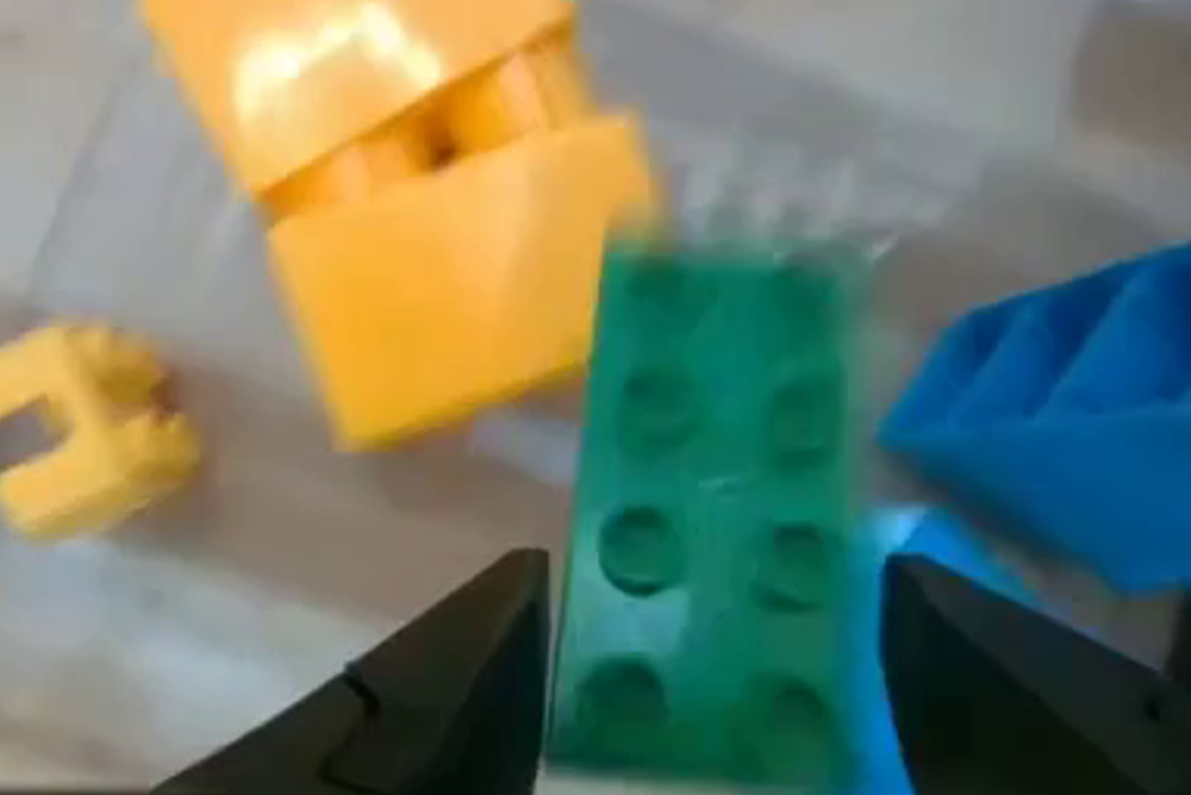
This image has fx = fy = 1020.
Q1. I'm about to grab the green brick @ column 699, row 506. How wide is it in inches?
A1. Roughly 1.1 inches

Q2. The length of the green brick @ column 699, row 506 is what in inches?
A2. Roughly 2.1 inches

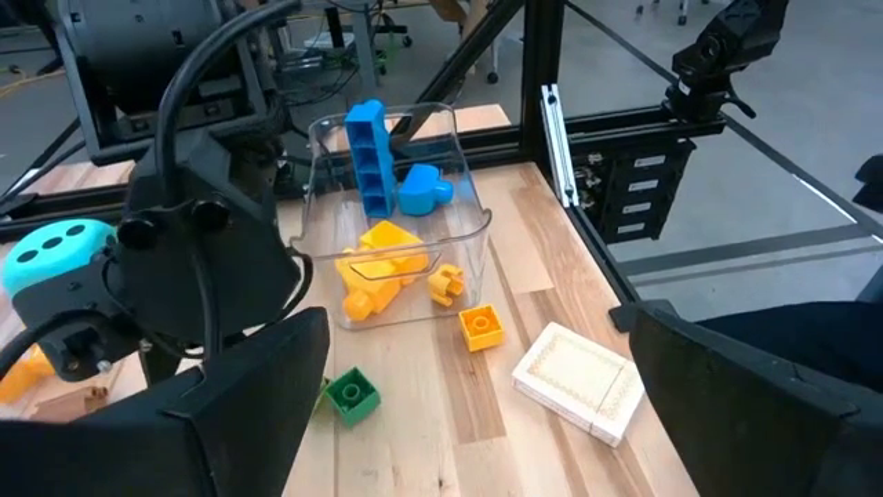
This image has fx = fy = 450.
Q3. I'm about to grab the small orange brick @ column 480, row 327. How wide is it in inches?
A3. Roughly 1.4 inches

